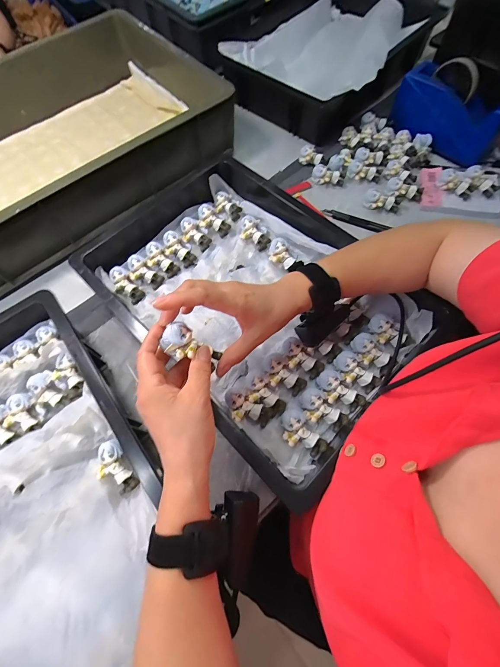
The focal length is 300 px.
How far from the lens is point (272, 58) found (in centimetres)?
59.7

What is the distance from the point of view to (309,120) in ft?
1.86

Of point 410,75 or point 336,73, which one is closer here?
point 410,75

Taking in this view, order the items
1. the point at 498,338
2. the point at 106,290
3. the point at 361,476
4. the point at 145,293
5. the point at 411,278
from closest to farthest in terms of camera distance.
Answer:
the point at 498,338
the point at 361,476
the point at 411,278
the point at 106,290
the point at 145,293

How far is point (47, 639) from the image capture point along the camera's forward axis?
290 mm

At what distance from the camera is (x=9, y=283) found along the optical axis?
50.5 centimetres

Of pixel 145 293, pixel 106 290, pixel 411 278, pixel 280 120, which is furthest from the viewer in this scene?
pixel 280 120

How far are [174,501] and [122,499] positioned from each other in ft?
0.53

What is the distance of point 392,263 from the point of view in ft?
1.10

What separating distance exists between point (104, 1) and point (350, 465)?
1172 mm

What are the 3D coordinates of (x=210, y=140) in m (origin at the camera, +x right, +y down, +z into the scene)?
(-0.074, -0.360, 0.557)

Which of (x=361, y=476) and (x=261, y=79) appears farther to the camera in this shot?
(x=261, y=79)

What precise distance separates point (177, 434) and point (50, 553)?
9.67 inches

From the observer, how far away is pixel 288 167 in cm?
59.9

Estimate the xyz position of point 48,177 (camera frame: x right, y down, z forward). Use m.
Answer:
(-0.406, -0.315, 0.602)

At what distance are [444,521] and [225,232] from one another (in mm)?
468

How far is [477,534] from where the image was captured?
0.587 ft

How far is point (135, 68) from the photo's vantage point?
64.5cm

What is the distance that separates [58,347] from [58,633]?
0.989 ft

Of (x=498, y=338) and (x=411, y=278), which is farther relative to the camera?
(x=411, y=278)

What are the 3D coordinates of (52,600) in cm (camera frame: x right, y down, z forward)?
(-20.4, 27.5, 30.8)

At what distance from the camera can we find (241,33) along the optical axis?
68.8cm

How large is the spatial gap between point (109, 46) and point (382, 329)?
77.4 cm
